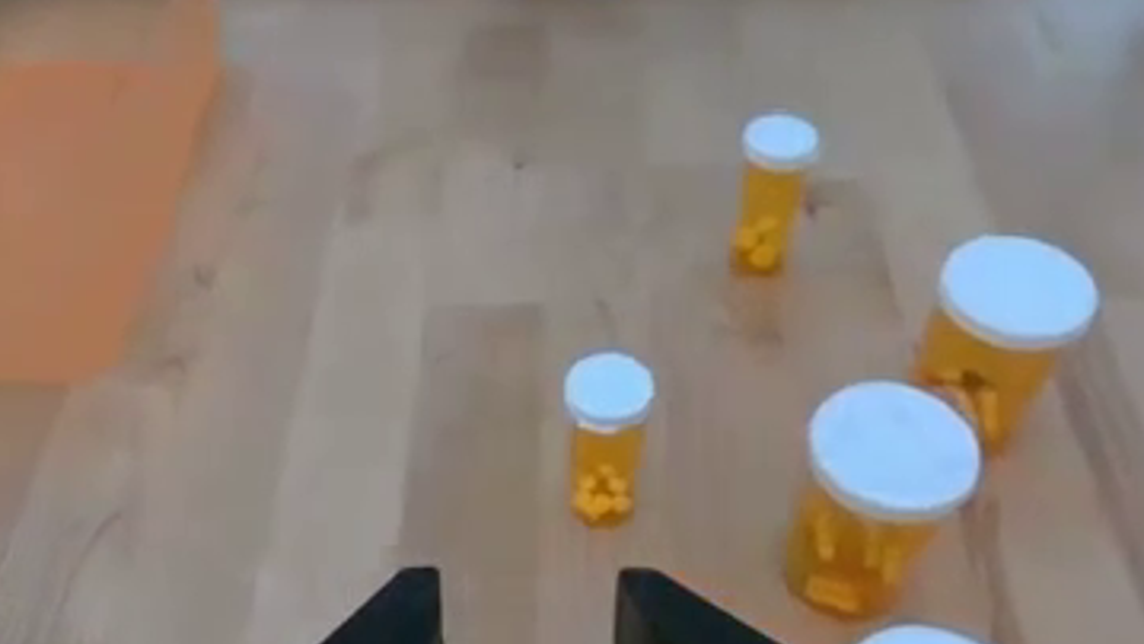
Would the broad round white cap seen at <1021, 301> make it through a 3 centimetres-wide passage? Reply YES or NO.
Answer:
NO
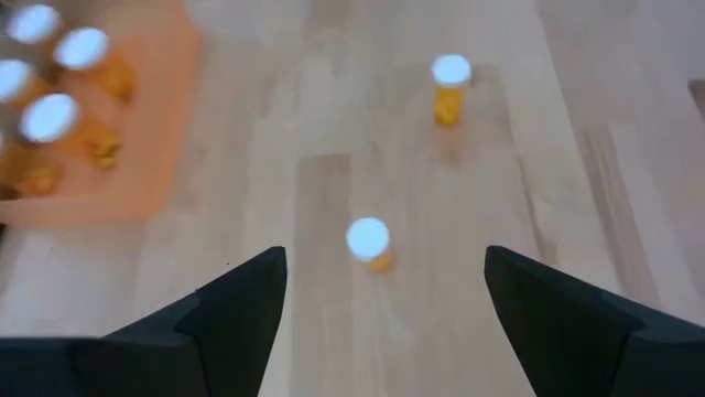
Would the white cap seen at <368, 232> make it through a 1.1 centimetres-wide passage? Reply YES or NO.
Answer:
NO
